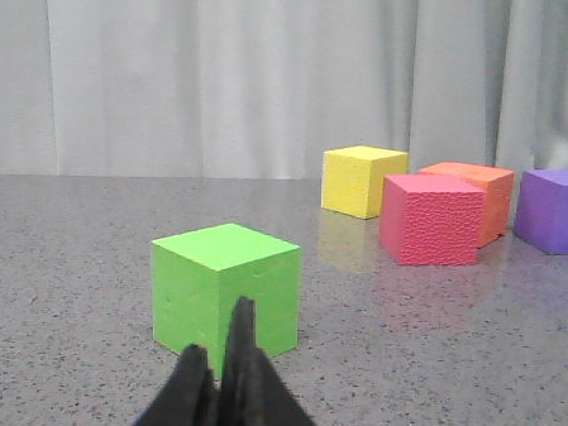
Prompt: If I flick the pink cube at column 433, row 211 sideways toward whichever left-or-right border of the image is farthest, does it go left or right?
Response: left

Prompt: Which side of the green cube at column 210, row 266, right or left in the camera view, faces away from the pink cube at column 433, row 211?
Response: left

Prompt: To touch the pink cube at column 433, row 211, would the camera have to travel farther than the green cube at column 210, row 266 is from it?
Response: yes

